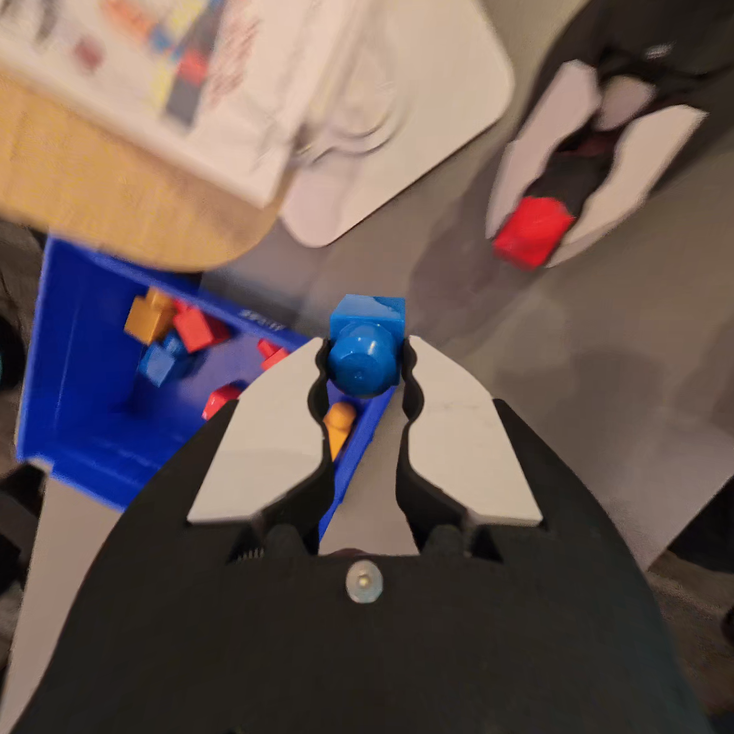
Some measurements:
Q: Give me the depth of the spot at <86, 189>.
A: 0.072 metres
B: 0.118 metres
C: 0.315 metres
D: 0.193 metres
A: B
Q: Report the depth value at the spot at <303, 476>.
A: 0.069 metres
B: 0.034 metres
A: A
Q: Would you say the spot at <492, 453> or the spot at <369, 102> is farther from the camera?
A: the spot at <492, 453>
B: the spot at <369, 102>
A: B
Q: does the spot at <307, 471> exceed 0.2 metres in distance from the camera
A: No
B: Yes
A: A
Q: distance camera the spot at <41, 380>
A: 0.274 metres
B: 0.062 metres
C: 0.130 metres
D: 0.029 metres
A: A
